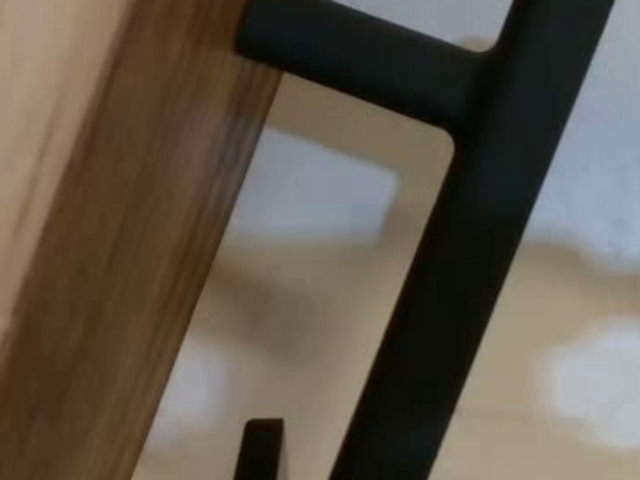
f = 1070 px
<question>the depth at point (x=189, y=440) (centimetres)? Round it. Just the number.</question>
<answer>25</answer>
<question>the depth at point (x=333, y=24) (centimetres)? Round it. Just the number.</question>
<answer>18</answer>
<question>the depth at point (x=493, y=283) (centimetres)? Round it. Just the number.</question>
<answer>17</answer>
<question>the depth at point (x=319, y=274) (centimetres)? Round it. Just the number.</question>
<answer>24</answer>
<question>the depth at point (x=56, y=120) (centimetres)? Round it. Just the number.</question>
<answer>12</answer>
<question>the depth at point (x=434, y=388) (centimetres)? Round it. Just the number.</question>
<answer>17</answer>
